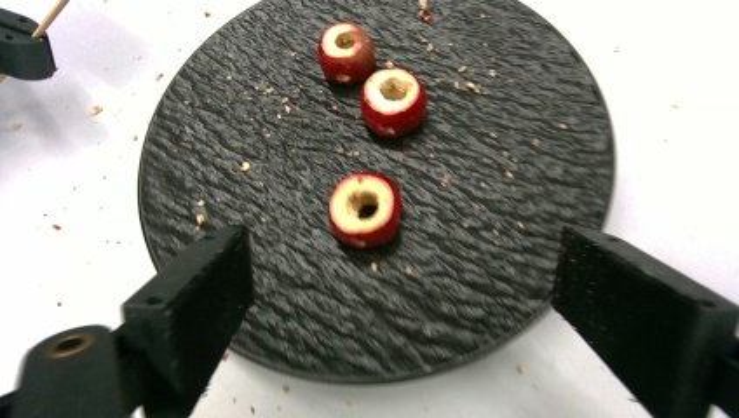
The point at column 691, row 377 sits 6.2 cm from the camera.
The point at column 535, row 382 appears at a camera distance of 14.4 cm.
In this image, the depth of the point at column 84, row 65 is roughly 24.2 cm.
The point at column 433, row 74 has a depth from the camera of 19.1 cm.
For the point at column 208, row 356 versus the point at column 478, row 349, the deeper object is the point at column 478, row 349.
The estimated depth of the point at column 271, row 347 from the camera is 13.9 cm.
